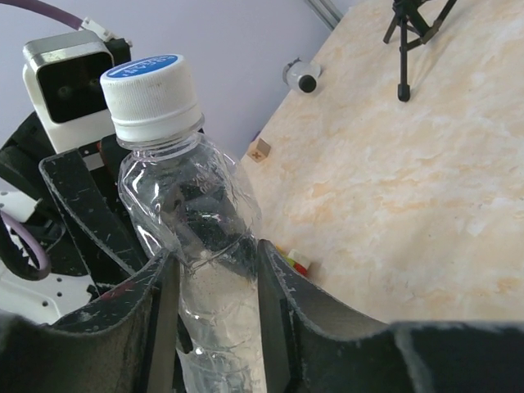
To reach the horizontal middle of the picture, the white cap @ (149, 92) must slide right.
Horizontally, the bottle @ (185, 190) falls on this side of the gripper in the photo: left
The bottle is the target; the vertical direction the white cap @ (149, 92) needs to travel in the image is down.
